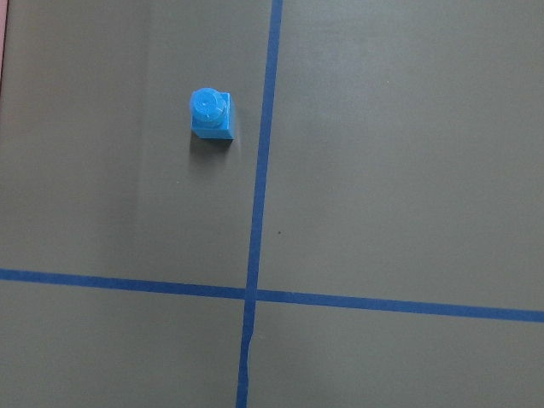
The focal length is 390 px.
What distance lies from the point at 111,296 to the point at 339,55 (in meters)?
0.300

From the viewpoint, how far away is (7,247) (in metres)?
0.357

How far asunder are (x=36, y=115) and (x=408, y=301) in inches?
14.86

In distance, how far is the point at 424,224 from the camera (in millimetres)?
354

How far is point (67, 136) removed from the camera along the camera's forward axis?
360 mm

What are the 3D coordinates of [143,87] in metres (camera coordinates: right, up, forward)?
(-0.117, 0.107, 0.362)

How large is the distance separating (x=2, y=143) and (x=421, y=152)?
382mm

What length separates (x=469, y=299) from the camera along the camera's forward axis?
35.1 cm

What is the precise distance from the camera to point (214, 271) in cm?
35.4

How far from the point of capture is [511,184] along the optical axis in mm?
355

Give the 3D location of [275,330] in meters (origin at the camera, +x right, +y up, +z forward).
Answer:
(0.003, -0.113, 0.352)

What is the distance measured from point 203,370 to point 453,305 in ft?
0.752

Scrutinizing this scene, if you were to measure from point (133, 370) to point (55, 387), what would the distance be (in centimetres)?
7.1

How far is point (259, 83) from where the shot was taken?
1.184 feet

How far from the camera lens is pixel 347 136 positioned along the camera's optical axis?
1.174ft

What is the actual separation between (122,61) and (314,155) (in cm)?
19.7

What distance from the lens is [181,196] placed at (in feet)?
1.172

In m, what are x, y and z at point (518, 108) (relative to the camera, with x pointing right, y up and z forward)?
(0.225, 0.087, 0.357)
